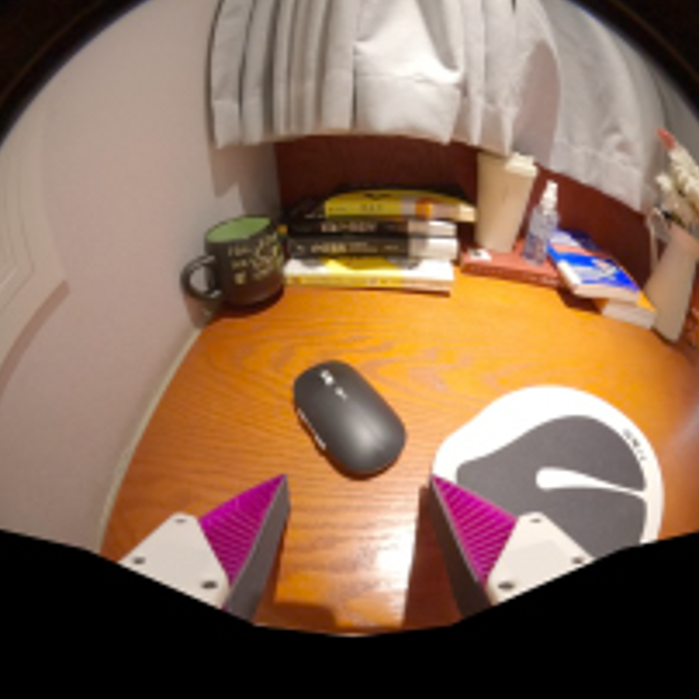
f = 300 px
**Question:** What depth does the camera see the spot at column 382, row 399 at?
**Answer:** 0.226m

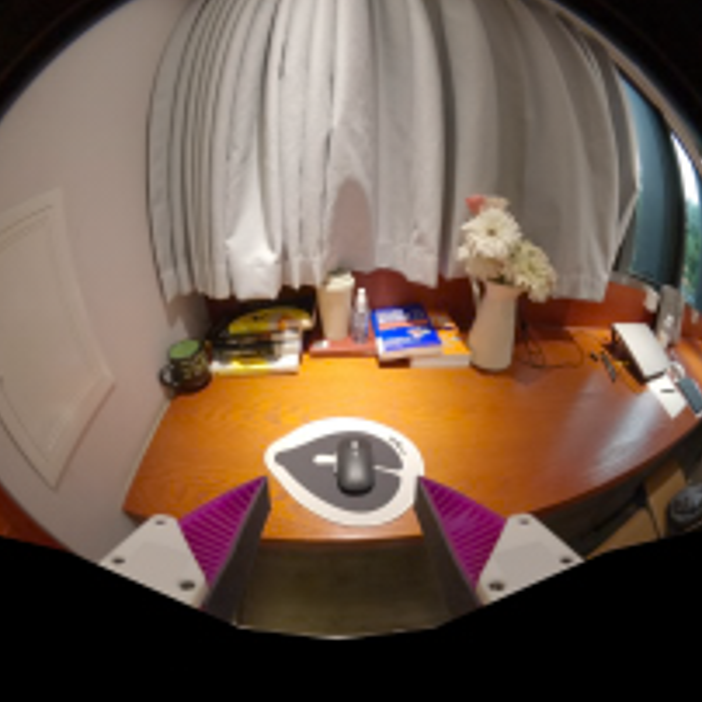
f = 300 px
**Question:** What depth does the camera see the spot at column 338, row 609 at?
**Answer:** 0.778m

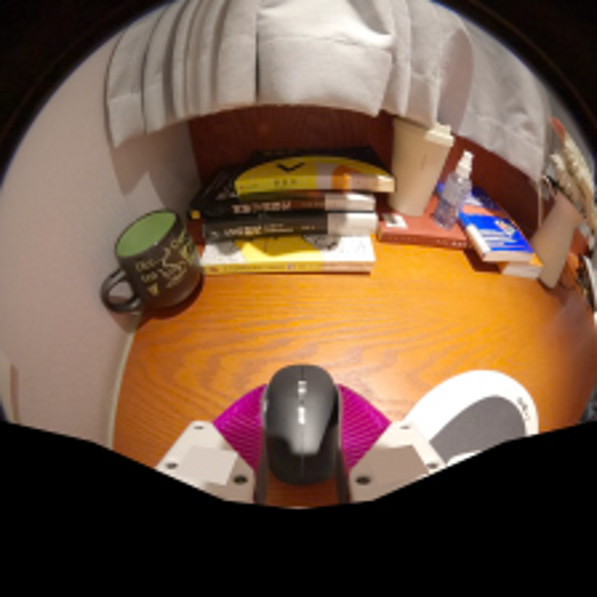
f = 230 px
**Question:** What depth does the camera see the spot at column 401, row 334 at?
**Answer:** 0.231m

